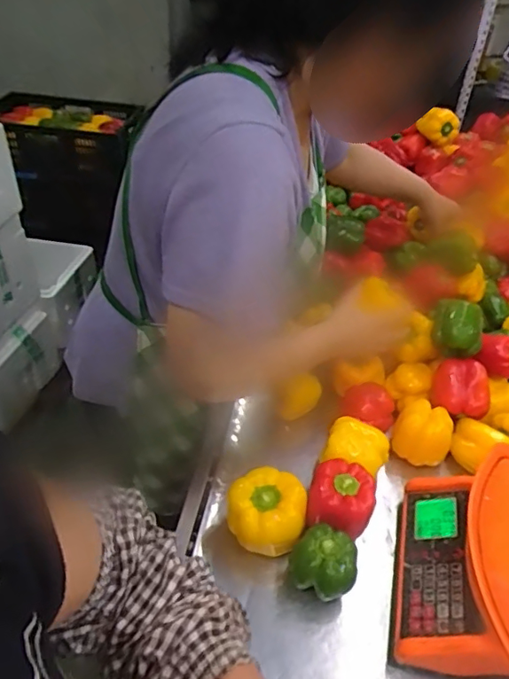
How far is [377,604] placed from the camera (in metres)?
0.65

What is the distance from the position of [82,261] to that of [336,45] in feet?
6.83

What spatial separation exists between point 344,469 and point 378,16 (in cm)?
54.5

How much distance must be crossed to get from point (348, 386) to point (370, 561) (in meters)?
0.28

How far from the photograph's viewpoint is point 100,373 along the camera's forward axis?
0.91m

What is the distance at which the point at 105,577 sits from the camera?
1.148 ft

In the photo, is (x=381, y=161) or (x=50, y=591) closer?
(x=50, y=591)

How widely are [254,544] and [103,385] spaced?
0.41m

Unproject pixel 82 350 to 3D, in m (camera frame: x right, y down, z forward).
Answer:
(-0.302, 0.020, 0.922)

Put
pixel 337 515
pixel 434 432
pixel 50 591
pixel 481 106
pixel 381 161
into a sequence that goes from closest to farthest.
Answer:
pixel 50 591 → pixel 337 515 → pixel 434 432 → pixel 381 161 → pixel 481 106

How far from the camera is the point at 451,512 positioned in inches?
26.80

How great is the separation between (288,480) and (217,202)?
14.21 inches

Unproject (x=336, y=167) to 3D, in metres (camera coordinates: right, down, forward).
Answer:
(0.161, -0.339, 1.029)

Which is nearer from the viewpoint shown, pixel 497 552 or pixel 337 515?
pixel 497 552

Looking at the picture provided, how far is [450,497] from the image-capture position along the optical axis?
698mm

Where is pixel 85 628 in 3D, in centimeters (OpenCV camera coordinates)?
(-11.5, 19.7, 35.6)

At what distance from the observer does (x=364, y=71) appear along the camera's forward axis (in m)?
0.64

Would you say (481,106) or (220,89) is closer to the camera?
(220,89)

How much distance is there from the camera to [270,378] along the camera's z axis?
840 mm

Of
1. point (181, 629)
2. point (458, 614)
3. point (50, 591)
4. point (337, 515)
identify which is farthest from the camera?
point (337, 515)

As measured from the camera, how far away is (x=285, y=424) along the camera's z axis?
875 mm

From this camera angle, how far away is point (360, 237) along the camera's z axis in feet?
3.81

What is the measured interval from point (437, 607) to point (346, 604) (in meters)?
0.11
